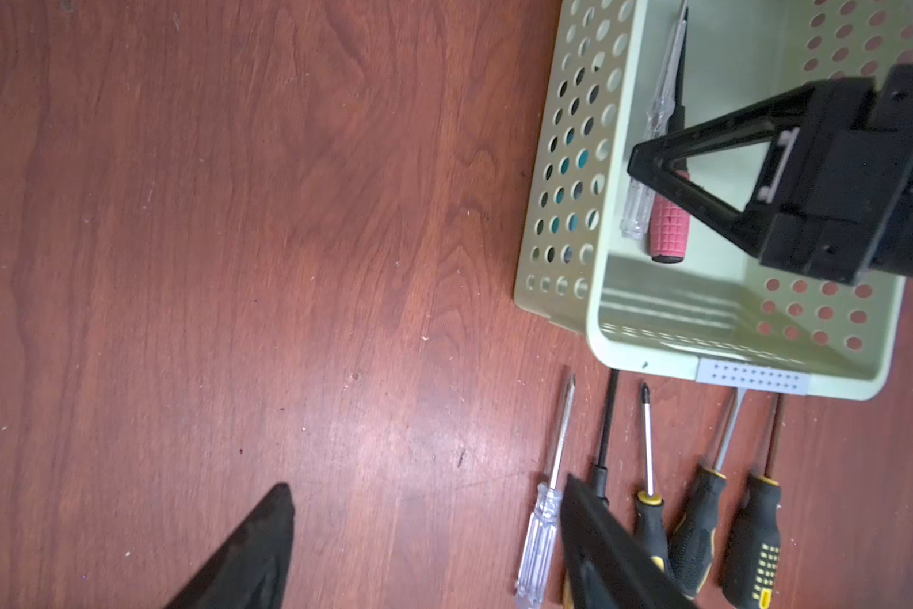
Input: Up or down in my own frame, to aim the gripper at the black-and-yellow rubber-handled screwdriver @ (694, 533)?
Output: Down.
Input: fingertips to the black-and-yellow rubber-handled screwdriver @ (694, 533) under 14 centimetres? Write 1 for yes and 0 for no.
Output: 0
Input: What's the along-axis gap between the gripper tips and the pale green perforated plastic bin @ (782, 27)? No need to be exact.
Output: 27 centimetres.
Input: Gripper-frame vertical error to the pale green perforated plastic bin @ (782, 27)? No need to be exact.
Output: Up: 11 centimetres.
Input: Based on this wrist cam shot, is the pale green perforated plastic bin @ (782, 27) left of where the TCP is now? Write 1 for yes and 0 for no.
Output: 0
